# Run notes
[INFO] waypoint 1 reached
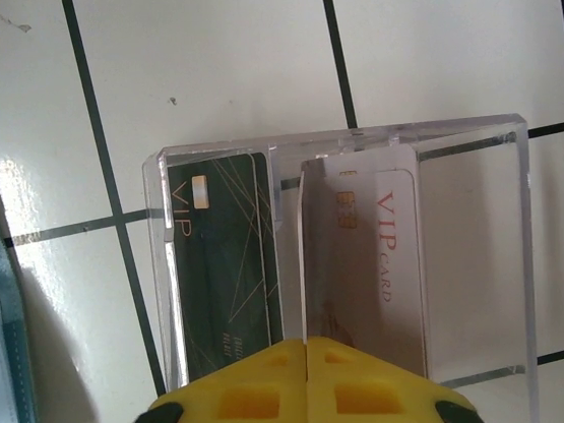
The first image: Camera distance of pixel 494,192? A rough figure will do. 17cm.
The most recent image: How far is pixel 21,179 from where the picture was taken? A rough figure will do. 16cm or so.
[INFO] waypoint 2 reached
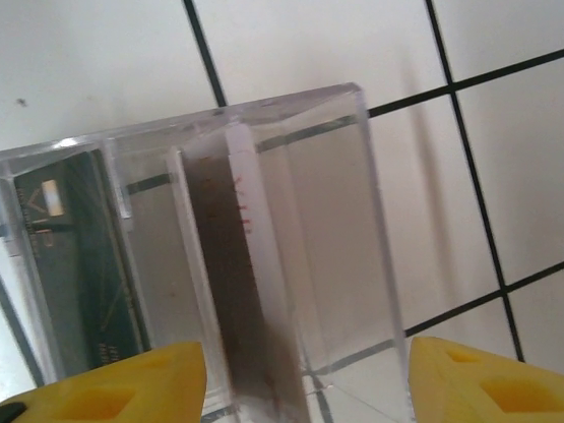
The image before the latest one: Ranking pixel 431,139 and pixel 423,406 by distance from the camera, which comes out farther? Pixel 431,139, I'd say.
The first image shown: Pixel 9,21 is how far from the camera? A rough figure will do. Depth: 16cm.
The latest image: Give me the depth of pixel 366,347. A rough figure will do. Looks like 18cm.
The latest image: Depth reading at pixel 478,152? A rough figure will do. Close to 18cm.
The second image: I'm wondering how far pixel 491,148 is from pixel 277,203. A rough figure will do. Roughly 10cm.
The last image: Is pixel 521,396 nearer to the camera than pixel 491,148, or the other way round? Pixel 521,396 is closest.
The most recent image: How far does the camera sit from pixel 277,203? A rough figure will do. I'd estimate 17cm.
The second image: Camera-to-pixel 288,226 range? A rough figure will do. The depth is 17cm.
